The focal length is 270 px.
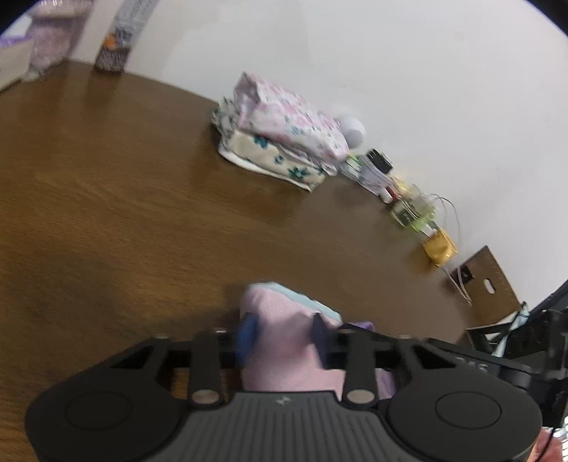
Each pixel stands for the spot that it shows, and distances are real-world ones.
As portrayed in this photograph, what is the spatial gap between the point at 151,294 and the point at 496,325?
27.82 inches

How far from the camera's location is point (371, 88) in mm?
521

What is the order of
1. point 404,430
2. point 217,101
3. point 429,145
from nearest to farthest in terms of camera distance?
1. point 404,430
2. point 217,101
3. point 429,145

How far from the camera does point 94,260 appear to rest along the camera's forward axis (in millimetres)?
145

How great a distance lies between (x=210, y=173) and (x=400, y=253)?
1.377ft

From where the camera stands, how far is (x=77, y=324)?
0.115 metres

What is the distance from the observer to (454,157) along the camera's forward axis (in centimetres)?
74.4

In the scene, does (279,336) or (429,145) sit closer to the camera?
(279,336)

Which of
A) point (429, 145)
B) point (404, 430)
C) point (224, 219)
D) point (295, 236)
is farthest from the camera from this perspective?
point (429, 145)

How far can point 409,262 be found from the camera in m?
0.529

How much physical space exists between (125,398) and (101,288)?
116 mm

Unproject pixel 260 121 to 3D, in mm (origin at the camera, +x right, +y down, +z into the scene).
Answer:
(-28, -162, 285)

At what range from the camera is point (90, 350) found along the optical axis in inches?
4.41

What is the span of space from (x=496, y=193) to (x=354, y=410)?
140.8cm

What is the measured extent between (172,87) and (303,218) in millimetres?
361

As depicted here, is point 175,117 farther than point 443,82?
No

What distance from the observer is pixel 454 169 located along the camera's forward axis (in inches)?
31.06

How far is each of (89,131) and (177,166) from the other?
11.6 cm

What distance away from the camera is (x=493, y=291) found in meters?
1.023

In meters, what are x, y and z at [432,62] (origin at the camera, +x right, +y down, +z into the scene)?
(0.388, -0.509, 0.465)

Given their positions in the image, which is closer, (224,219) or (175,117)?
(224,219)

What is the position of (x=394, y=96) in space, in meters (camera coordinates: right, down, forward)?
(0.287, -0.415, 0.545)

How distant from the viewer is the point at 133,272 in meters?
0.160
